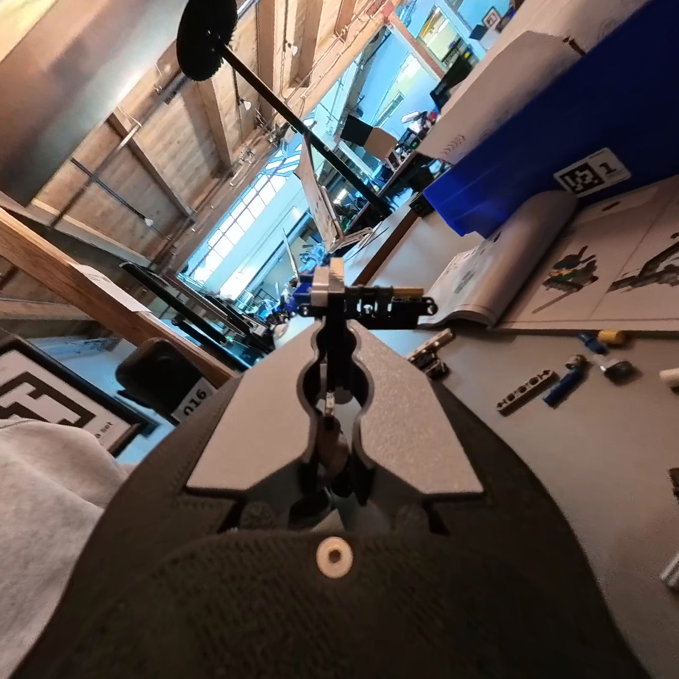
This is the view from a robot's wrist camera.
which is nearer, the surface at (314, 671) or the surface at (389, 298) the surface at (314, 671)
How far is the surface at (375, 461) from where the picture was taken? ~6.9 centimetres
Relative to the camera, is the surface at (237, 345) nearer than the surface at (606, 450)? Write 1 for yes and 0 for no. 0
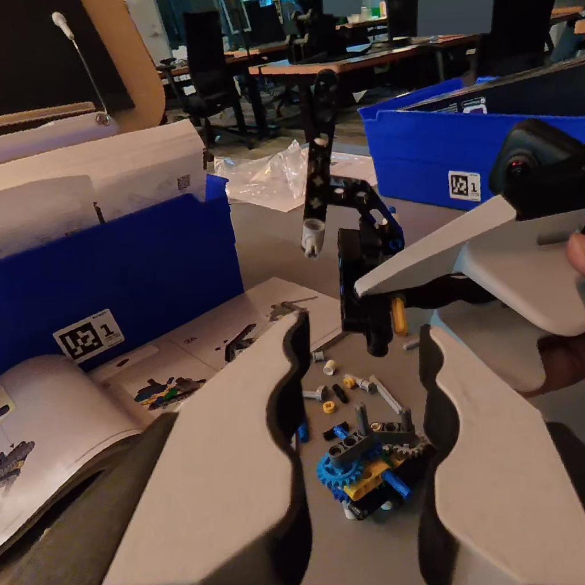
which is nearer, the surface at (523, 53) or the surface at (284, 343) the surface at (284, 343)
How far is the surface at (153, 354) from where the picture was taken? ~37.3 centimetres
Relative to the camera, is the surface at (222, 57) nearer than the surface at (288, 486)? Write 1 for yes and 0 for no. 0
